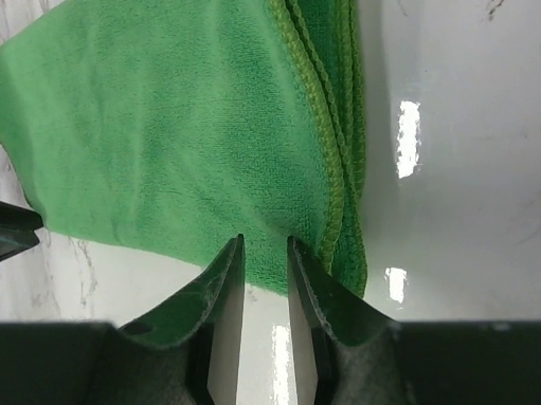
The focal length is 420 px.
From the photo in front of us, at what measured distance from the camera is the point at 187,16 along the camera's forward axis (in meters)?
0.16

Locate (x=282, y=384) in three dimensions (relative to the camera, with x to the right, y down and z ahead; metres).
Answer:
(0.006, 0.089, 0.203)

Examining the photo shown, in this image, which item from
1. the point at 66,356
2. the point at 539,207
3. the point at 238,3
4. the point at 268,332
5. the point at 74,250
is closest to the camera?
the point at 66,356

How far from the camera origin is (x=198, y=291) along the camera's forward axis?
0.10 meters

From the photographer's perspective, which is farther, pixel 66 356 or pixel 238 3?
pixel 238 3

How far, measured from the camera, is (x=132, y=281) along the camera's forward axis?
0.917 feet

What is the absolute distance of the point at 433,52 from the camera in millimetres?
121

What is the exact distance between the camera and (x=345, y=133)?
135 millimetres

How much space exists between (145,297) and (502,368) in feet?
0.87

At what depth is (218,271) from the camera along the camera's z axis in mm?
111

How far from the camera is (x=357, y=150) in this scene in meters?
0.14

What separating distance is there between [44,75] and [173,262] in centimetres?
14.0

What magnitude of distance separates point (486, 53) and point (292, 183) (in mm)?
70

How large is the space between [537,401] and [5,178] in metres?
0.47

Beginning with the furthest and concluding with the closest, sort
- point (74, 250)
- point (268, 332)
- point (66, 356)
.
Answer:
point (74, 250) > point (268, 332) > point (66, 356)

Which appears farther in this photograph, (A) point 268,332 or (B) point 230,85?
(A) point 268,332

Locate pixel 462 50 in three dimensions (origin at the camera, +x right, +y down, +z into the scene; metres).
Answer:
(0.054, -0.043, 0.115)

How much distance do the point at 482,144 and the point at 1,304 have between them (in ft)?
1.96

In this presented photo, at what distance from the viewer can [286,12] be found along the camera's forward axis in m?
0.12

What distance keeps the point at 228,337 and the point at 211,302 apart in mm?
15

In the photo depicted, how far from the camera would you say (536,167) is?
0.11 meters

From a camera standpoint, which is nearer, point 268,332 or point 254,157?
point 254,157

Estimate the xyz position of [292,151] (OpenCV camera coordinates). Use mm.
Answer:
(8, -17, 141)
